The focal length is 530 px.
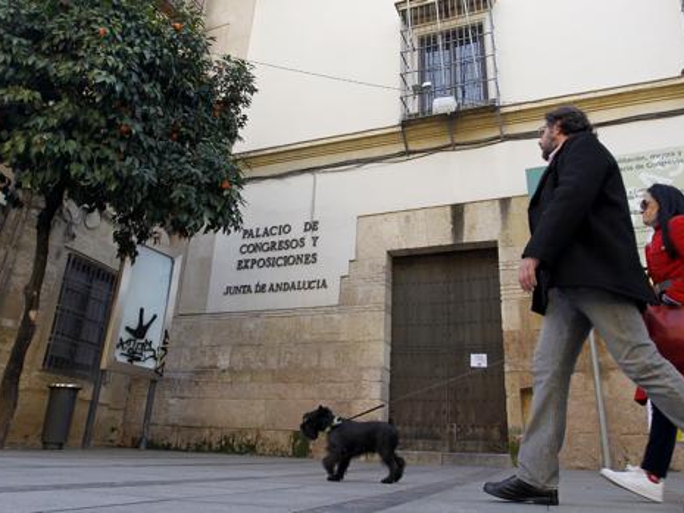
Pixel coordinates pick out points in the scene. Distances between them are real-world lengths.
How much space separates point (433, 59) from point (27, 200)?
670cm

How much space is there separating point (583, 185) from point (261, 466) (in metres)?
4.11

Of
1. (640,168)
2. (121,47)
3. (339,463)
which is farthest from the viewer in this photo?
(640,168)

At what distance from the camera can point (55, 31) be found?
5482 mm

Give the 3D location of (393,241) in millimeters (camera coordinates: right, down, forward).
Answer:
(740, -210, 7622)

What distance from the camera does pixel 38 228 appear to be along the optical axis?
20.5 feet

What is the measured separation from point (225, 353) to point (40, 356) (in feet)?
8.69

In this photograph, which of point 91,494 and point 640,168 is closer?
point 91,494

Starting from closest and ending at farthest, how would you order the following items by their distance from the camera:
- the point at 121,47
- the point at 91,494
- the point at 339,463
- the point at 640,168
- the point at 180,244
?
1. the point at 91,494
2. the point at 339,463
3. the point at 121,47
4. the point at 640,168
5. the point at 180,244

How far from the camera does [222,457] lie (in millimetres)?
6518

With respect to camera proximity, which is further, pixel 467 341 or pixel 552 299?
pixel 467 341

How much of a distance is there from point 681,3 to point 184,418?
30.1 feet

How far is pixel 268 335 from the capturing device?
7739 millimetres

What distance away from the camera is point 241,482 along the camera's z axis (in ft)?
10.5

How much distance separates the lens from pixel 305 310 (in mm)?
7651

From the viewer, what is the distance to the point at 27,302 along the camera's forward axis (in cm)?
596

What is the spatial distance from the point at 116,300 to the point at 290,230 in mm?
2662

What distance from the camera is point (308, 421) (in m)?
4.00

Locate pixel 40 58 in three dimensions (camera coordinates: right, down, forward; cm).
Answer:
(-307, -202, 543)

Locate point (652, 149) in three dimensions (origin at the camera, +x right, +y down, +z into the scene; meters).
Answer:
(3.97, -1.37, 6.79)

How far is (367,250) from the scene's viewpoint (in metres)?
7.69

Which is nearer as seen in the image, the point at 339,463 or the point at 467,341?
the point at 339,463

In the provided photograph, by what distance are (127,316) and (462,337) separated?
4575mm
